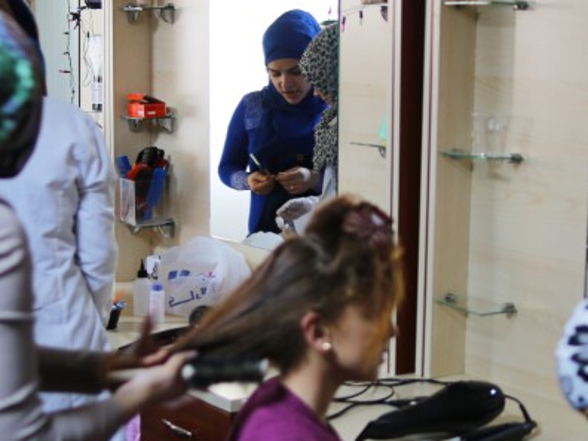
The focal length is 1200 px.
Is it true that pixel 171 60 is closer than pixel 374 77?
No

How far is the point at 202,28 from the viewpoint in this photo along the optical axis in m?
3.66

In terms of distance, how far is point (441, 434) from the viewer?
239 cm

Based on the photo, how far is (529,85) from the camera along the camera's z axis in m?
2.63

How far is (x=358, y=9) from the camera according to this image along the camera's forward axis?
9.43 ft

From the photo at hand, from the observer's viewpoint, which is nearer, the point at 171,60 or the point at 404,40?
the point at 404,40

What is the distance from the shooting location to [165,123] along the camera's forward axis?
3.85 metres

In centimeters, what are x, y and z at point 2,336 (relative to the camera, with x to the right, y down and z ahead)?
(-33, 13, 135)

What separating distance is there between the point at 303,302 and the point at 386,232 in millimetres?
182

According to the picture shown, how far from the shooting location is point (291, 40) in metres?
3.22

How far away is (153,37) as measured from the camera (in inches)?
151

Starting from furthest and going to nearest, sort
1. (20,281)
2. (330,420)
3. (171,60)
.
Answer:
1. (171,60)
2. (330,420)
3. (20,281)

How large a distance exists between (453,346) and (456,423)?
45 cm

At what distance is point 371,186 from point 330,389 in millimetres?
1276

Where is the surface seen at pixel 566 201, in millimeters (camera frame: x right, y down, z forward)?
(584, -42, 2589)

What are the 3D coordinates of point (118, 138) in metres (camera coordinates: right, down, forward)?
(-0.57, -0.26, 3.83)

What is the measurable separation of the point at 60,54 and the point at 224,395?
1919mm

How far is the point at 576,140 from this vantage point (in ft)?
8.36

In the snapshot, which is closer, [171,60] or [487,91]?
[487,91]

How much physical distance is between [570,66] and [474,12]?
29cm

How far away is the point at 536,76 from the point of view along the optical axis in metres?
2.62

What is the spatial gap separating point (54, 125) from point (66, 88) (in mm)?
1544

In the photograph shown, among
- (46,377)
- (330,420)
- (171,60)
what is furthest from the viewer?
(171,60)
